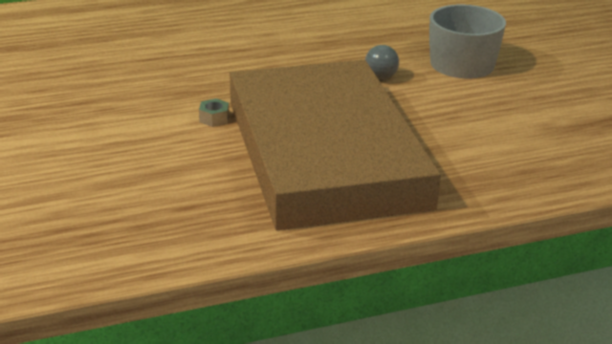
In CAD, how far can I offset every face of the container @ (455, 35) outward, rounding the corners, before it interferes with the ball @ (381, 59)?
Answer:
~2.0 inches
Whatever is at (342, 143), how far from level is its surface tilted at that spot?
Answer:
~0°
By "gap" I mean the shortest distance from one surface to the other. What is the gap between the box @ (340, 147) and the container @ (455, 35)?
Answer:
~4.2 inches
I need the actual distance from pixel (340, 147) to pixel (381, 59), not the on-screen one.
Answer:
~8.9 inches
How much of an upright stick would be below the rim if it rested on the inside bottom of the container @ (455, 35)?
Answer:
~2.4 inches
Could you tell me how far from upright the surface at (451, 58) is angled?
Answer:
~7°
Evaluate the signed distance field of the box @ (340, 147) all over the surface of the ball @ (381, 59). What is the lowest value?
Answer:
~0.9 inches
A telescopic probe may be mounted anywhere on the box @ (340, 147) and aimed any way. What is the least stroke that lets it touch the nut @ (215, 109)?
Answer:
~0.2 inches
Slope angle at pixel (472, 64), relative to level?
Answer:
~83°
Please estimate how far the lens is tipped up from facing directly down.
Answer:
~57°
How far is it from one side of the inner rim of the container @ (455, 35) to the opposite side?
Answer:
~3.4 inches
